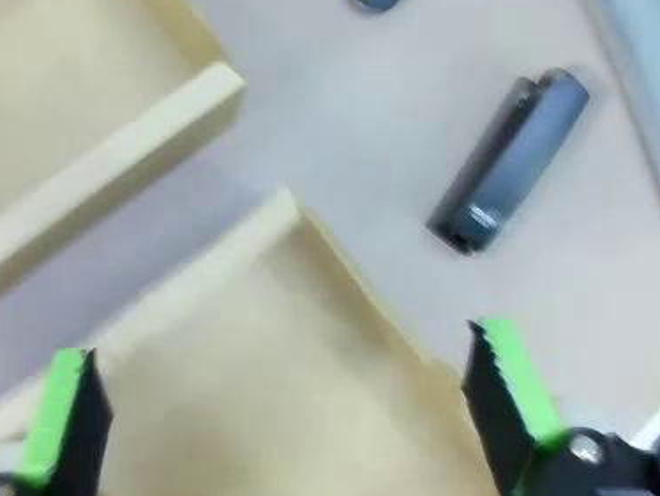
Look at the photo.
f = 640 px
What's the z-distance of the spot at (161, 304) from the camera? (in inches) Number only.
10.6

Please tell me whether the spot at (641, 214) or the spot at (73, 463) is farther from the camera.
spot at (641, 214)

How far off is the spot at (472, 258) from whoever took this picture? (in inches) Number only.
15.4

Judging from the image, how far is the spot at (73, 463) from the spot at (472, 258)? (in inches) Number only.
12.5

Depth to the spot at (422, 244), please. (in inches) Number only.
15.1

In this picture, how far from the camera is the spot at (267, 272)? (in inches) Number only.
14.3

Find the distance between the spot at (427, 152) and the camera. (in inches) Number only.
15.2

